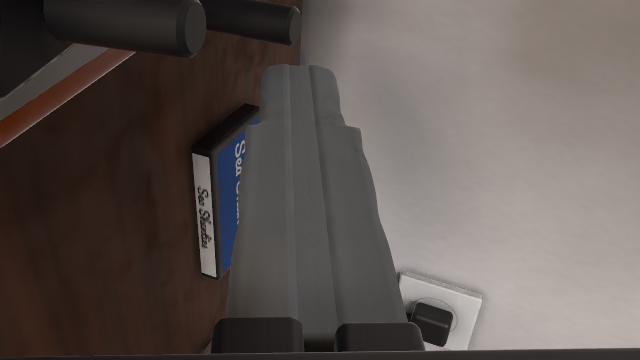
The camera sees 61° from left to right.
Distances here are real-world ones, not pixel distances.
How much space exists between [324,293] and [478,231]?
0.450 meters

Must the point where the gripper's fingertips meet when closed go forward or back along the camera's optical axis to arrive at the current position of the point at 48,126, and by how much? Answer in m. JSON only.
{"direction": "forward", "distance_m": 0.061}

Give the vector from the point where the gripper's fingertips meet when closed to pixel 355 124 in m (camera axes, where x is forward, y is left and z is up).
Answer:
(0.336, -0.039, 0.024)

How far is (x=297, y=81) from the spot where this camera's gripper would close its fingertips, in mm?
15

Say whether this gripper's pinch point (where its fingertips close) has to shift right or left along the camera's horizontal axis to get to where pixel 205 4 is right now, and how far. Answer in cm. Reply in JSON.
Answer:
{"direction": "left", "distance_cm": 2.3}

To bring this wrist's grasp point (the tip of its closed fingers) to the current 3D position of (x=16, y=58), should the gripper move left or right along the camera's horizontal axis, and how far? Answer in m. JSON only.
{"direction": "left", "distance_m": 0.031}

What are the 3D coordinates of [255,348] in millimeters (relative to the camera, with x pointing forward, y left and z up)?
(73, 9, -22)

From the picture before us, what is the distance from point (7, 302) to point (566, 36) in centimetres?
38.7

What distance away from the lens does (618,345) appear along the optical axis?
0.515 m

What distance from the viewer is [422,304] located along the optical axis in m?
0.560

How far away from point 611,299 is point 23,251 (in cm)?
47.5

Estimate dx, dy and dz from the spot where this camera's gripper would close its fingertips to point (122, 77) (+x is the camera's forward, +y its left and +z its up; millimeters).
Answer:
(96, 88, 22)

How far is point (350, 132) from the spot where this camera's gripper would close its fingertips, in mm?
43

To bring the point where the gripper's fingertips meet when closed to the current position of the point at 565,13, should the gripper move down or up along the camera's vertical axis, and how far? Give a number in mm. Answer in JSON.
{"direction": "up", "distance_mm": 92}

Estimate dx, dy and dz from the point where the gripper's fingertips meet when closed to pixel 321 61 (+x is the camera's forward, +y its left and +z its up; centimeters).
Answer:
(31.7, -0.8, 7.8)

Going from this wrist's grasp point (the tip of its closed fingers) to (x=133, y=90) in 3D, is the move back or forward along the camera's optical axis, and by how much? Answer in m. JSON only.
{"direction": "forward", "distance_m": 0.107}

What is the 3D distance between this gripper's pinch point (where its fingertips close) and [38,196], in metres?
0.135

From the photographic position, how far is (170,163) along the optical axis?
321 mm

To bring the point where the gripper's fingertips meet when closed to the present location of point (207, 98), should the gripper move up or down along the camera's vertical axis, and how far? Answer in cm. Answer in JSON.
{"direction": "up", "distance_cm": 2.4}

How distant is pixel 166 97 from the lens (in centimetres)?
30.0
